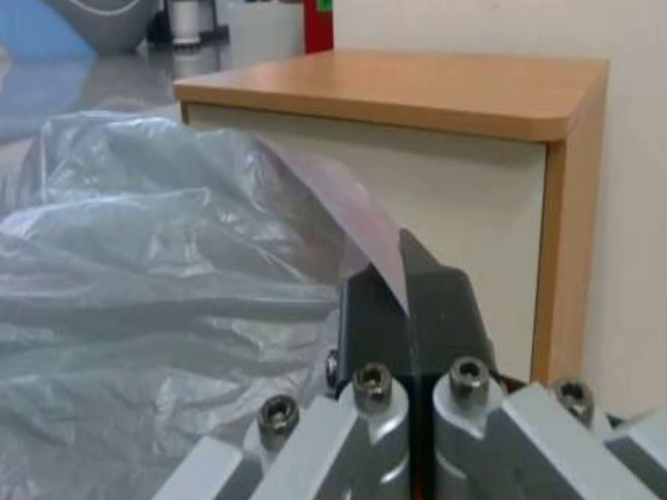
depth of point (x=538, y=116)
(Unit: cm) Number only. 31.6
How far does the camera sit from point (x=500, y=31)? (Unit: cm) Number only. 62.6
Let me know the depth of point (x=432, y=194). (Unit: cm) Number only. 38.9
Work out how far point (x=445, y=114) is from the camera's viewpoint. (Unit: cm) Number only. 34.8
